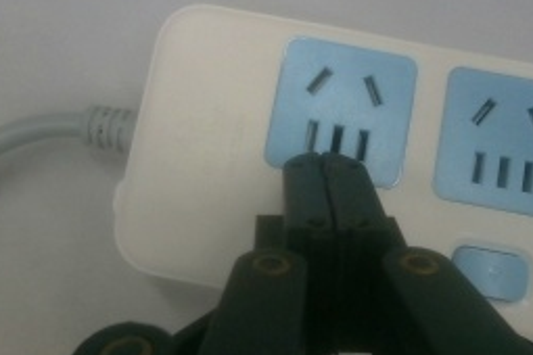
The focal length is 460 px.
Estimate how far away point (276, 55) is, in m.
0.117
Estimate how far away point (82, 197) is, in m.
0.141
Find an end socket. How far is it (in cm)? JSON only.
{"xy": [339, 115], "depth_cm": 11.5}
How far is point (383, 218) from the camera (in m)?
0.077
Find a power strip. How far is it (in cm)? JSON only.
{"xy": [485, 151], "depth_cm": 11.3}
